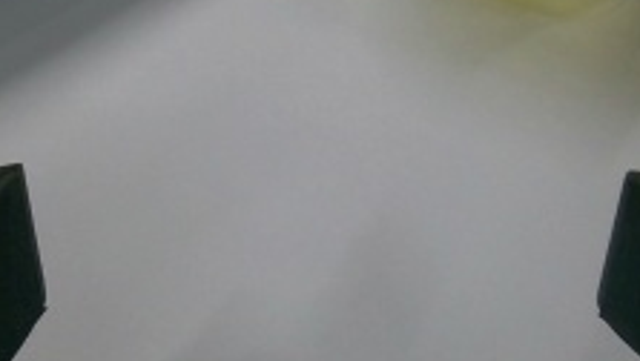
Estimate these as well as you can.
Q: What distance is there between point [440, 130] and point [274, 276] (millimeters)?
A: 73 mm.
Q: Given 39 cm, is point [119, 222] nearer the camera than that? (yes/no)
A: Yes.
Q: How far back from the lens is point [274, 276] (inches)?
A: 6.1 in.
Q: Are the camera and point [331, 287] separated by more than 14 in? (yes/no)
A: No.
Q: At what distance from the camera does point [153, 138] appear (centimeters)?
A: 17.6 cm.
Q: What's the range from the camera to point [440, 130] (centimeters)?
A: 19.4 cm.
